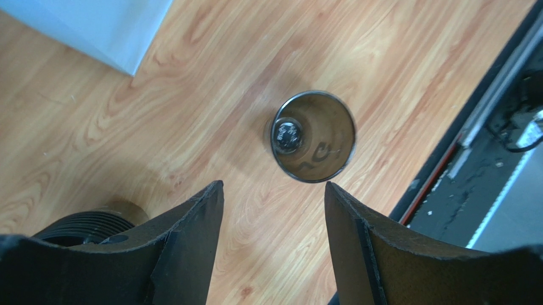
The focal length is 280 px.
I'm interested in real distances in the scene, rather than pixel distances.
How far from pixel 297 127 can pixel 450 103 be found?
25.5 centimetres

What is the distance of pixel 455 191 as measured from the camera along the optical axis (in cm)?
43.4

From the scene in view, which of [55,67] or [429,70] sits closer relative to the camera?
[55,67]

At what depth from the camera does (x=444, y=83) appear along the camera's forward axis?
16.35 inches

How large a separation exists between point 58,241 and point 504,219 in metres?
0.612

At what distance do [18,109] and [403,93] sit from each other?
46.4 cm

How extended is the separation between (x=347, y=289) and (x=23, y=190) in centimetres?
34.2

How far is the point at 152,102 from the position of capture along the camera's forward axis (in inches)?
12.19

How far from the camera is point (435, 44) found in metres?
0.405

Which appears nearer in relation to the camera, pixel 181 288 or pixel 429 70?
pixel 181 288

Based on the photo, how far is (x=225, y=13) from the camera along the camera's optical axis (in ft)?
1.058

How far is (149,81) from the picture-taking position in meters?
0.307

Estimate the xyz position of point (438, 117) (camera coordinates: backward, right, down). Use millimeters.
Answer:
(-418, 250, -57)

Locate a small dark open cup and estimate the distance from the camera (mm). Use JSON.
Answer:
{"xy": [314, 137], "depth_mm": 351}

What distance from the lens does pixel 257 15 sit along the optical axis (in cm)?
33.2

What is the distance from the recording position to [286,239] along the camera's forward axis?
0.367m

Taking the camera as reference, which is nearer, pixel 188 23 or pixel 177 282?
pixel 177 282

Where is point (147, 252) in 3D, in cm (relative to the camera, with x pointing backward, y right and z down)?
(-6.1, -2.9, 2.2)
